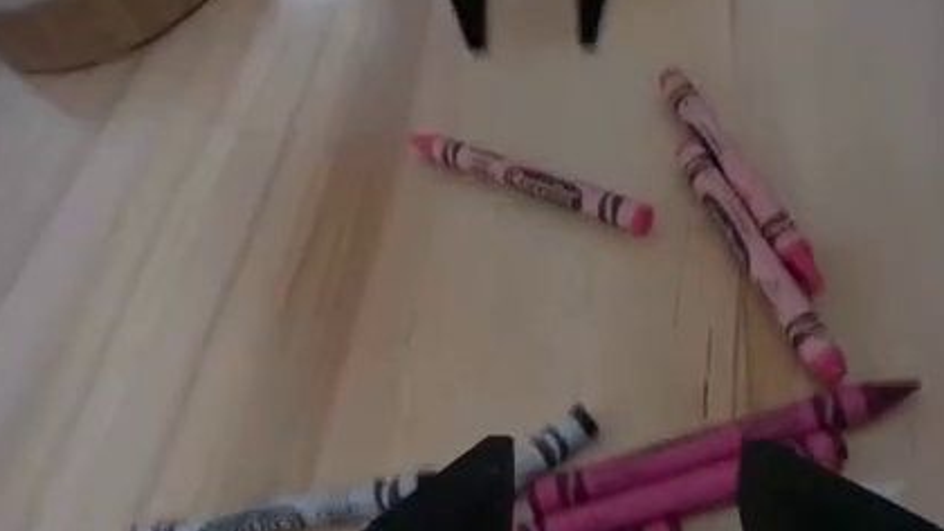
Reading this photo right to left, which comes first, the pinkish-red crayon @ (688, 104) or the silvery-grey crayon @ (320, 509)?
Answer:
The pinkish-red crayon
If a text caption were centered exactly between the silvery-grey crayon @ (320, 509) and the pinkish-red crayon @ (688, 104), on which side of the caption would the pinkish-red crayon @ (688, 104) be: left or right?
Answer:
Right
